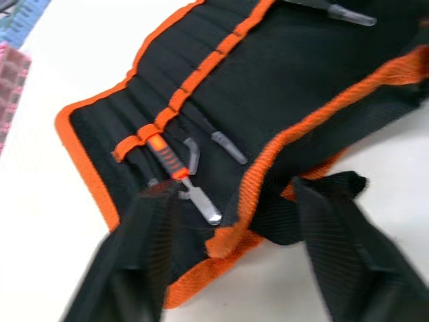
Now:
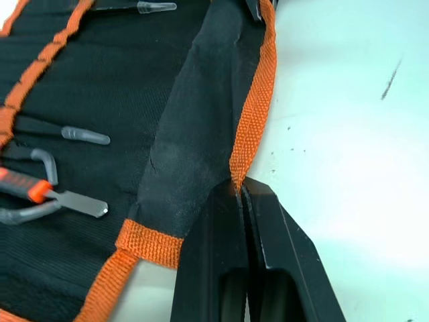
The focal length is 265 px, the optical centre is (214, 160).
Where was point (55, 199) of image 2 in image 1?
moved
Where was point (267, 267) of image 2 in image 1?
on the gripper
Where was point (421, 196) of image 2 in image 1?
out of view
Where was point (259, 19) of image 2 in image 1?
out of view
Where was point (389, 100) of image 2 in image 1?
out of view
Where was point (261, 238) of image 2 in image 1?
on the gripper
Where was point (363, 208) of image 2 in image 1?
out of view
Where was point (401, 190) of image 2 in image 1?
out of view
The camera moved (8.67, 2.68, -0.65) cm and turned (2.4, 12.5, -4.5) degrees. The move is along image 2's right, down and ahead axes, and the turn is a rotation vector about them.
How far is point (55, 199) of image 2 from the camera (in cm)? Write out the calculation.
Match in image 1: it moved, so can't triangulate
Estimated depth ≈ 10.5 cm
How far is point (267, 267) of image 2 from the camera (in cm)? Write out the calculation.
Match in image 1: it moves with the camera, so can't triangulate
Estimated depth ≈ 5.7 cm
